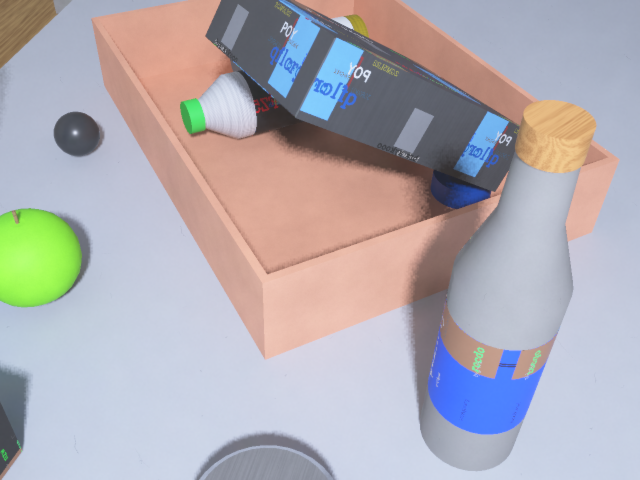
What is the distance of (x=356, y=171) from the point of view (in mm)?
650

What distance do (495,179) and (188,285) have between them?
0.259 m

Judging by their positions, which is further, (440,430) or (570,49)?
(570,49)

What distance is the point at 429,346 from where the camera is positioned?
506mm

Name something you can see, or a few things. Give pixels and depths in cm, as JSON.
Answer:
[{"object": "box", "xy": [364, 89], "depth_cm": 47.2}, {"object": "bottle", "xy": [507, 296], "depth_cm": 34.0}]

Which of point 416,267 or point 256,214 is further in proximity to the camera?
point 256,214

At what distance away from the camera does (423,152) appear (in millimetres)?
529

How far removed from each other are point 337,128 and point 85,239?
0.768 ft

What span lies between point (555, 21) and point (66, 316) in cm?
69.1

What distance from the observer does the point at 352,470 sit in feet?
1.423

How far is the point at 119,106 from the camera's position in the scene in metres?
0.706

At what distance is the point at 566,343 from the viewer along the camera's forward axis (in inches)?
20.17

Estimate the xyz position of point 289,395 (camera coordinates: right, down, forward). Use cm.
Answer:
(-2.0, 10.2, 47.2)

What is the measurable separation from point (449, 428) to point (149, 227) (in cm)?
30.0

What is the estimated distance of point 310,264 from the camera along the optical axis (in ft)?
1.497

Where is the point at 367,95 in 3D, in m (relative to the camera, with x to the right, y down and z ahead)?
(0.031, -0.096, 0.476)

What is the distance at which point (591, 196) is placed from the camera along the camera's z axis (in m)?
0.566

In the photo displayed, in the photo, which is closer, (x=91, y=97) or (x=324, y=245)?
(x=324, y=245)
